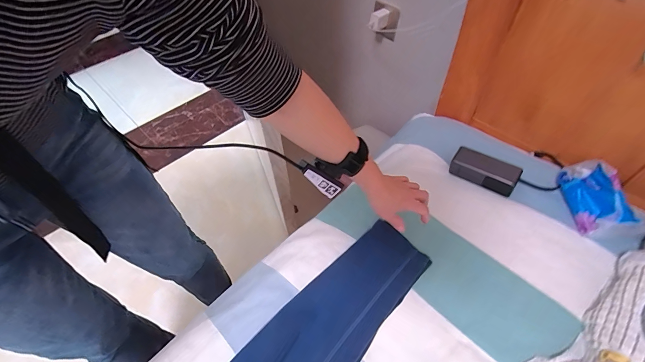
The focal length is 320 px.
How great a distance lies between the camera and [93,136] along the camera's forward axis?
502 mm

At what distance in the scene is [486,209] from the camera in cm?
67.8

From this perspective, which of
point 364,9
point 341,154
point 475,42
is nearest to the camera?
point 341,154

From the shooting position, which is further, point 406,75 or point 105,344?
point 406,75

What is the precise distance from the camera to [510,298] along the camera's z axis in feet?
1.794

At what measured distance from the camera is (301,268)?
2.057 ft

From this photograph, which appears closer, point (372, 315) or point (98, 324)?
point (372, 315)

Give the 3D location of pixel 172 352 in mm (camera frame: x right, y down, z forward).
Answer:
(-265, 304, 559)

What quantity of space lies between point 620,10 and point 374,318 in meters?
0.644

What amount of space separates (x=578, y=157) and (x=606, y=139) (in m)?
0.065

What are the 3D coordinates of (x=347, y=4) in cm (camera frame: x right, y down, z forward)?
(9.6, -66.7, 119.0)

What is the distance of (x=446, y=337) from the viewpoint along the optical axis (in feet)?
1.716

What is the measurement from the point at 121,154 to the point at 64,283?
0.801 ft

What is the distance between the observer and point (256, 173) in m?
1.534

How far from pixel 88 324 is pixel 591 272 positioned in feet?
2.970

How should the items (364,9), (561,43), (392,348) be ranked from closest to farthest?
1. (392,348)
2. (561,43)
3. (364,9)

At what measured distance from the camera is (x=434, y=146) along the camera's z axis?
77.9cm

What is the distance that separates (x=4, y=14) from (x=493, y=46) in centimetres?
90.3

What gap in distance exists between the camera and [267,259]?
2.214 ft

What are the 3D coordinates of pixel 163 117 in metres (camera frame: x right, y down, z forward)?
(-0.933, -0.376, 1.855)

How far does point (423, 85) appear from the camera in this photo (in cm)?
109.3

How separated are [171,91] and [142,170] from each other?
1.712m
